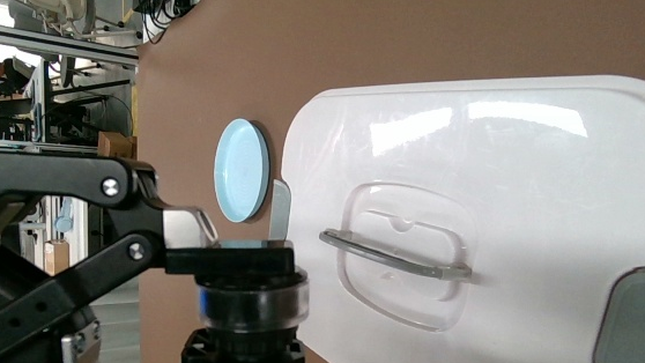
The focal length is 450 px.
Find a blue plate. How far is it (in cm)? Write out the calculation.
Pixel: (242, 155)
Edge pixels: (241, 119), (241, 221)
Span in pixels = 221 − 119 = 102 px
Real span ≈ 18.4 cm
Distance from the camera = focal length × real span ÷ span in pixels = 450 × 18.4 ÷ 102 = 81.2 cm
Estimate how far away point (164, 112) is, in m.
1.179
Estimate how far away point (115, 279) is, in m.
0.116
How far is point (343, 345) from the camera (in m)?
0.381
